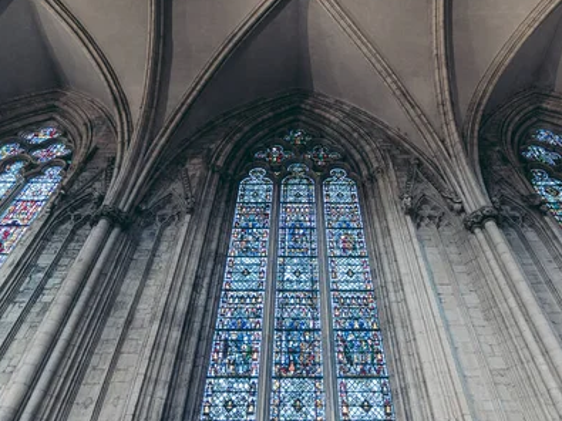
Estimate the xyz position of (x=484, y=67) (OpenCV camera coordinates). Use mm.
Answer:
(4674, -3283, 11204)

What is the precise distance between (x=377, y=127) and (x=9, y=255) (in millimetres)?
7965

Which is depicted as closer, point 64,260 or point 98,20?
point 64,260

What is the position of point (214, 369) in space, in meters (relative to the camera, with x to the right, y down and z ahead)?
(-0.94, 2.24, 7.18)

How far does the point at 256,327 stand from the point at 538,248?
490cm

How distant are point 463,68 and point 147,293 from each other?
8.42 m

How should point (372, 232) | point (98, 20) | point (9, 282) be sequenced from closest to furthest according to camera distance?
point (9, 282)
point (372, 232)
point (98, 20)

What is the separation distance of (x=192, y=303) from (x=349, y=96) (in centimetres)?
686

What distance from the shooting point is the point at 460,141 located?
1011 centimetres

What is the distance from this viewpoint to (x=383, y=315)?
25.4 feet

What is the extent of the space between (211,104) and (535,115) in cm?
787

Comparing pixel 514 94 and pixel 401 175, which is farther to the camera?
pixel 514 94

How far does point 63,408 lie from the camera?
245 inches

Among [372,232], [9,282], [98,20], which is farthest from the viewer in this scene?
[98,20]

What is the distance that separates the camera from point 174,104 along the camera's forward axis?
447 inches

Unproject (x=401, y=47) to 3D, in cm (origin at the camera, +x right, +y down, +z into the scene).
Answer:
(281, -378, 1138)

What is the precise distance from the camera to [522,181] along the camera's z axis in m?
9.81

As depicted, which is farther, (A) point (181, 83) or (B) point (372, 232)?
(A) point (181, 83)

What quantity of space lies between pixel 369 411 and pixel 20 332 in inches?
195

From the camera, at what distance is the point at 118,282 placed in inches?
312

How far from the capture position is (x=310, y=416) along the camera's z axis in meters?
6.56

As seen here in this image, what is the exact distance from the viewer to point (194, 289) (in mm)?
7981

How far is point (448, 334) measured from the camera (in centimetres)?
689
